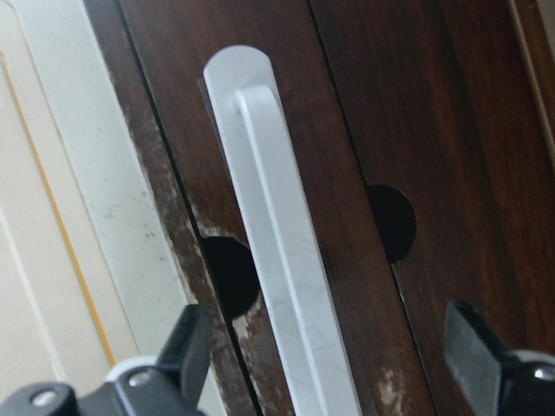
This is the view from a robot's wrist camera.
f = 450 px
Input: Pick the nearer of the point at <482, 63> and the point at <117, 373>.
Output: The point at <117, 373>
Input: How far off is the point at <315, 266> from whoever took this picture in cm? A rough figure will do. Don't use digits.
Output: Seventeen centimetres
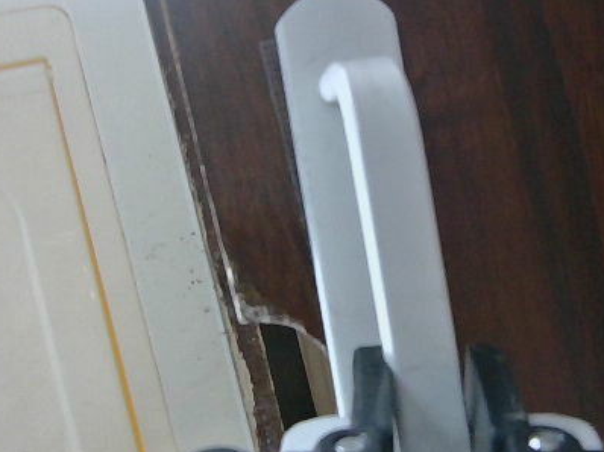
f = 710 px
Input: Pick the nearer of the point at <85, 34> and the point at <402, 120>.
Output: The point at <402, 120>
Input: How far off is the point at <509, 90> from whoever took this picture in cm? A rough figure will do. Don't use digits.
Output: Twenty-eight centimetres
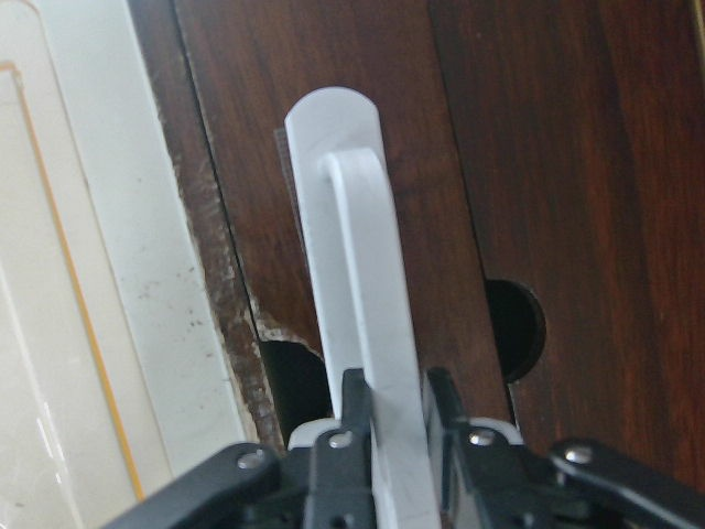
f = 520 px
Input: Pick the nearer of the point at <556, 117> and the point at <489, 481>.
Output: The point at <489, 481>
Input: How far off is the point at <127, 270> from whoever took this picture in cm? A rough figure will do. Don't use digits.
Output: Seventeen centimetres
